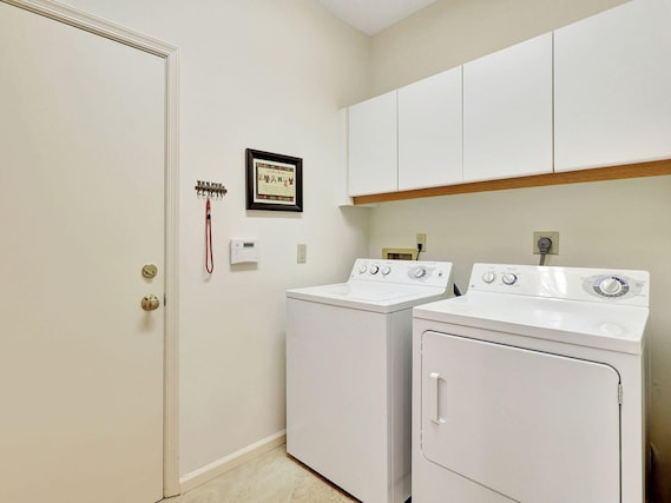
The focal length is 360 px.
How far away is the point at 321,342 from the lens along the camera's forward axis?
1760 millimetres

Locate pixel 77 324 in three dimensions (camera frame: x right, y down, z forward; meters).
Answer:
(-0.99, 0.28, 1.40)

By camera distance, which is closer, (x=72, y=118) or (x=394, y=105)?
(x=72, y=118)

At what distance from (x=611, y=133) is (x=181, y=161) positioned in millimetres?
1773

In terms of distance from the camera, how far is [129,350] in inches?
59.9

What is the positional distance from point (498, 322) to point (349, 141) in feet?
4.98

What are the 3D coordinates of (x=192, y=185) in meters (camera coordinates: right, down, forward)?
(-0.67, -0.31, 1.70)

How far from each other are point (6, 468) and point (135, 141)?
128cm

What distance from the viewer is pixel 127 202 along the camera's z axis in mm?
1510

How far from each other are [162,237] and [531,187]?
1.75 metres

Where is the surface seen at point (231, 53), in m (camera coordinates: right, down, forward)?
(-0.52, -0.99, 1.83)

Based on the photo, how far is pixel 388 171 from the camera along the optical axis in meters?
2.12

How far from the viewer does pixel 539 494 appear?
1.16 metres

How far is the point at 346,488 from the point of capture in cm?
167

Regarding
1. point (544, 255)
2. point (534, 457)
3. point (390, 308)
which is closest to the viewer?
point (534, 457)

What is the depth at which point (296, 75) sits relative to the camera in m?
2.13

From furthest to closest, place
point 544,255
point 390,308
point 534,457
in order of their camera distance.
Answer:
point 544,255, point 390,308, point 534,457

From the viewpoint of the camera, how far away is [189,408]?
1696 millimetres

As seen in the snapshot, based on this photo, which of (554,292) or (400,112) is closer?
(554,292)

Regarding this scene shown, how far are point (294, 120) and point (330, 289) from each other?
100 centimetres

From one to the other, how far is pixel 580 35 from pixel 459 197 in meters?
0.93

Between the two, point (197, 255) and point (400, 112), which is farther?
point (400, 112)

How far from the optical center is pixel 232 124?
1841mm
